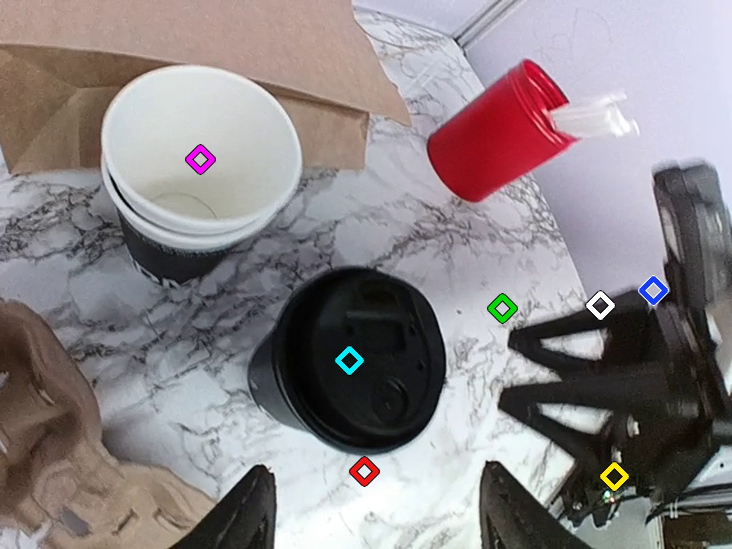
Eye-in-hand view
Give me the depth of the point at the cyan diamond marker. 157 millimetres.
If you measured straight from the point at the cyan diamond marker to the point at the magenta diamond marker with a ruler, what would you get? 148 millimetres.
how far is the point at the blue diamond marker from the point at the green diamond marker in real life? 328 millimetres.
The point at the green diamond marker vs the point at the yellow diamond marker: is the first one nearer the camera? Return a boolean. False
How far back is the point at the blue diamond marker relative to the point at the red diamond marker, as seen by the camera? 248 millimetres.
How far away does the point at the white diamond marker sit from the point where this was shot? 179 millimetres.
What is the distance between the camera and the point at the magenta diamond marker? 206 millimetres.
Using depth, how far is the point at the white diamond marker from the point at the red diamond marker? 203 millimetres.
